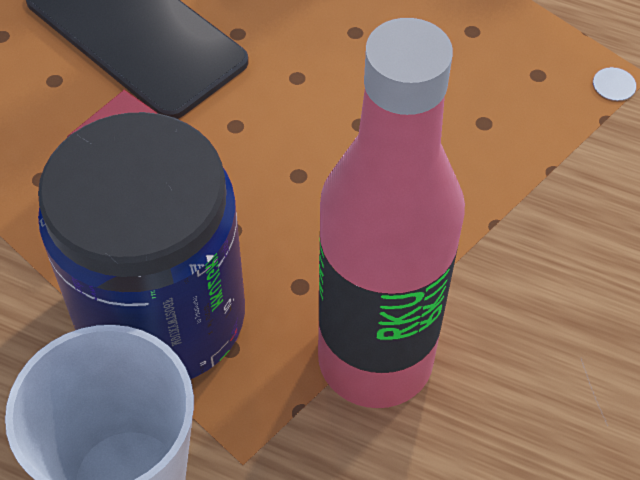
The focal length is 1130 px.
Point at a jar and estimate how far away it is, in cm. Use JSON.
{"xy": [146, 234], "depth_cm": 47.9}
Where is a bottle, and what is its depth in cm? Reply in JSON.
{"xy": [390, 224], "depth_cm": 43.9}
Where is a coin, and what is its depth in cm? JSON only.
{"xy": [614, 84], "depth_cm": 68.1}
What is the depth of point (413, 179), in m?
0.43
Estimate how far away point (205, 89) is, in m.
0.67
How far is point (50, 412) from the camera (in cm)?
50.6
